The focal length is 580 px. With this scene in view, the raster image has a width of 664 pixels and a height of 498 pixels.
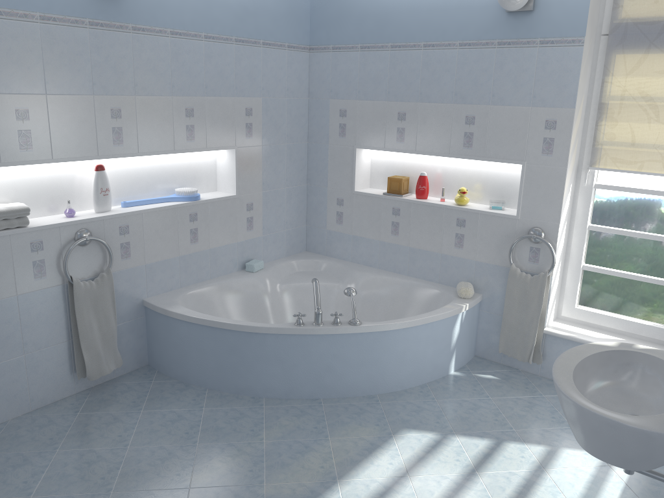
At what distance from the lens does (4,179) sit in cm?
298

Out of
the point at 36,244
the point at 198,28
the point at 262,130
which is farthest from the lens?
the point at 262,130

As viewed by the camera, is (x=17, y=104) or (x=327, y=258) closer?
(x=17, y=104)

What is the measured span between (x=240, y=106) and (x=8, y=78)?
149 centimetres

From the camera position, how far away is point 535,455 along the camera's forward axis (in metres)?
2.86

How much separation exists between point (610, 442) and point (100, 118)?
283 cm

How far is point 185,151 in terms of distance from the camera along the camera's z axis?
3.60 metres

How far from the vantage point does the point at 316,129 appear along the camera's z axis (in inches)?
174

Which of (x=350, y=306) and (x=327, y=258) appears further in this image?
(x=327, y=258)

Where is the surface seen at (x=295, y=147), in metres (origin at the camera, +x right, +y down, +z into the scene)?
(-0.28, -0.78, 4.40)

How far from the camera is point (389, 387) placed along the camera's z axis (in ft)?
11.2

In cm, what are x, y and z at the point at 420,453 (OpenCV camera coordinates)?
(44, 102, 285)

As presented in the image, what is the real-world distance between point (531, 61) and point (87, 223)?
8.84 feet

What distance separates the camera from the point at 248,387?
333cm

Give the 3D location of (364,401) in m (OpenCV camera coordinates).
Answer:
(0.19, 0.88, 3.33)

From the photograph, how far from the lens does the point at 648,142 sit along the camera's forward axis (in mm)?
3207

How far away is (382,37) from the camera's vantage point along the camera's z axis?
3.93 meters

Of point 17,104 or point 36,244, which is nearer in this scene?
point 17,104

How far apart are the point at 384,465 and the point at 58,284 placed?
6.44ft

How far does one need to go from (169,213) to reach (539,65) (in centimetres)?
239

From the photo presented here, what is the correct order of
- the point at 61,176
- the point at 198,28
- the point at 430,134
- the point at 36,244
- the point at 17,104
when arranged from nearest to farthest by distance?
1. the point at 17,104
2. the point at 36,244
3. the point at 61,176
4. the point at 198,28
5. the point at 430,134

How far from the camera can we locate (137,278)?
11.5 feet

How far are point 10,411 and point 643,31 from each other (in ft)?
13.0
